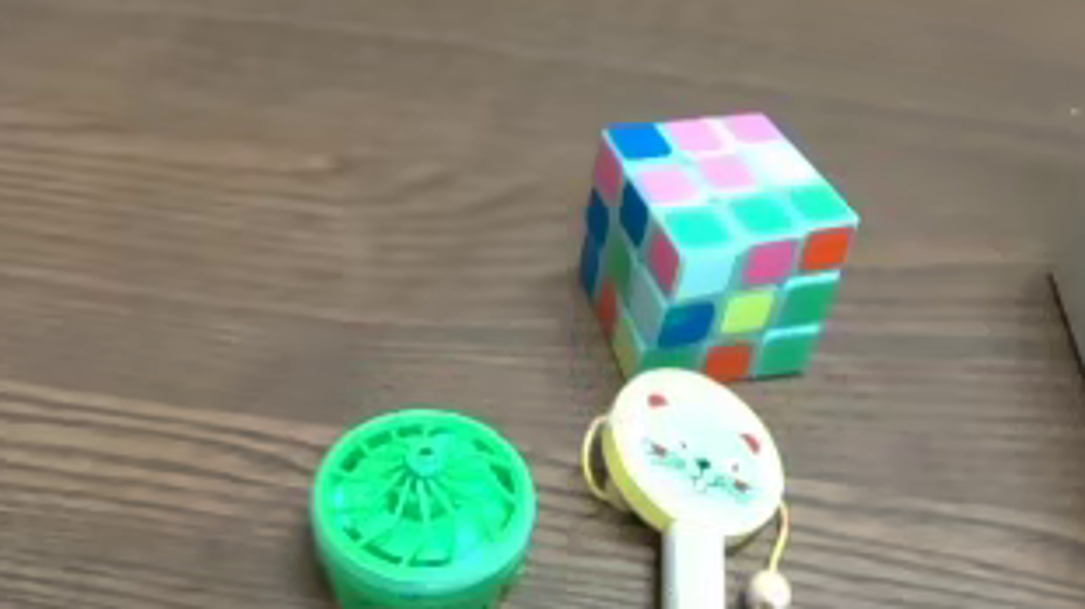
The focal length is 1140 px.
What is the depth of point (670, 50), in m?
0.48
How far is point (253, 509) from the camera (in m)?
0.28
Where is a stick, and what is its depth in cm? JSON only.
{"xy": [694, 519], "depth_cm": 27.8}
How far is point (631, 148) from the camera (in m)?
0.32
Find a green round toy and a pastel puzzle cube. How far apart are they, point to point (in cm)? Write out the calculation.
Green round toy: pixel (421, 516), depth ≈ 26.1 cm
Pastel puzzle cube: pixel (715, 246), depth ≈ 29.5 cm
Gap across the image ≈ 9.5 cm
Depth gap = 29.5 - 26.1 = 3.4 cm
Straight-line distance = √(gap across the image² + depth gap²) = √(9.5² + 3.4²) = 10.1 cm
